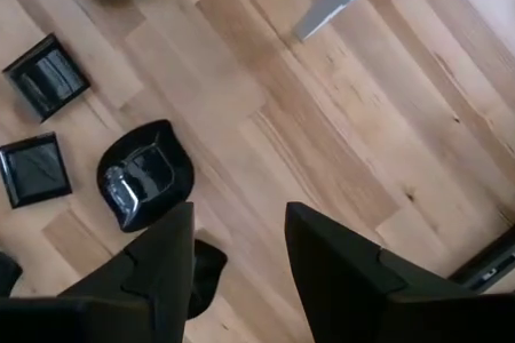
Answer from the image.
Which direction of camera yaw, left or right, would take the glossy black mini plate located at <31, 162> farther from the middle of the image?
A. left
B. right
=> B. right
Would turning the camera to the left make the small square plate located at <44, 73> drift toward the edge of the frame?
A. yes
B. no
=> B. no
